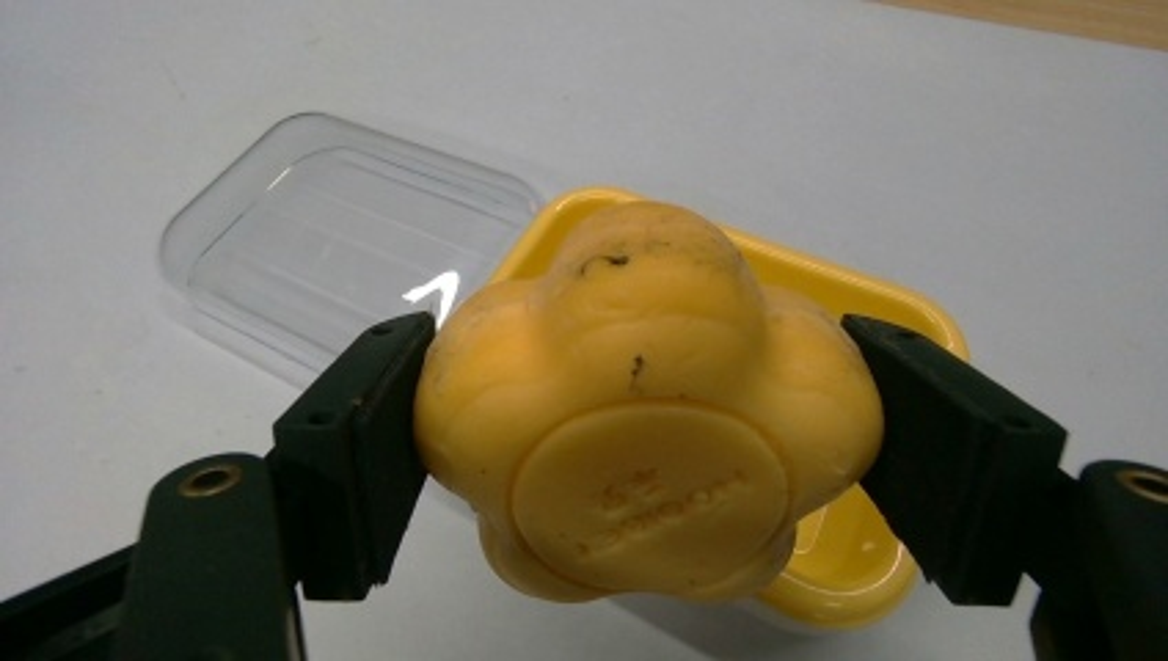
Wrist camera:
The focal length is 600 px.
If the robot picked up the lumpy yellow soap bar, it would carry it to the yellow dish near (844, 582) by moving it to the right in the frame.
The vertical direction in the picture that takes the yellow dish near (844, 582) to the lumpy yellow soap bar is up.
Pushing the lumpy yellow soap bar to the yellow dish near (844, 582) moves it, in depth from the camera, farther
